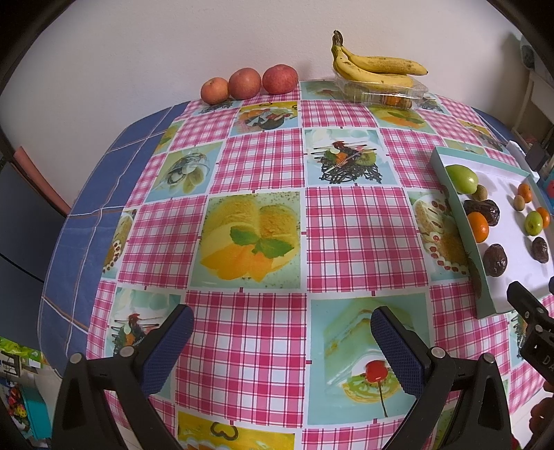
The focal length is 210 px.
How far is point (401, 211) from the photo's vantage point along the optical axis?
0.703 ft

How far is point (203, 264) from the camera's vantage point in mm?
218

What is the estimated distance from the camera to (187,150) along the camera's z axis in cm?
32.5

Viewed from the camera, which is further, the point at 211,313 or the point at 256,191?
the point at 256,191

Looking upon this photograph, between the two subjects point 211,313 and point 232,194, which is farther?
point 232,194

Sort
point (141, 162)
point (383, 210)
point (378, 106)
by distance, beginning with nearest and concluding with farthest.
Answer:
point (383, 210) → point (378, 106) → point (141, 162)

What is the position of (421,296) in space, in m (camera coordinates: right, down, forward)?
(0.136, 0.051, 0.169)

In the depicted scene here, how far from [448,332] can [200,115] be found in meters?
0.560

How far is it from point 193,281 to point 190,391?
0.379ft

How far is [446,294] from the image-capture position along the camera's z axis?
6.43 inches

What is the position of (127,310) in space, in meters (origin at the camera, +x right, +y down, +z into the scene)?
(-0.186, 0.082, 0.202)

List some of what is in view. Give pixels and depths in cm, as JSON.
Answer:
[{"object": "checked tablecloth", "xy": [242, 242], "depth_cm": 22.4}]

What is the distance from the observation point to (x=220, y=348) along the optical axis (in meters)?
0.174

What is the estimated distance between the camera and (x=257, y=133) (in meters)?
0.311

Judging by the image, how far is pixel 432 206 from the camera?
0.211 m

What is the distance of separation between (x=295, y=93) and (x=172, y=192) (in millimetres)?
340

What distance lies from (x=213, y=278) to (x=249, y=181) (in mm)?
132

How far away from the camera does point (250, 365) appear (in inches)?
6.44
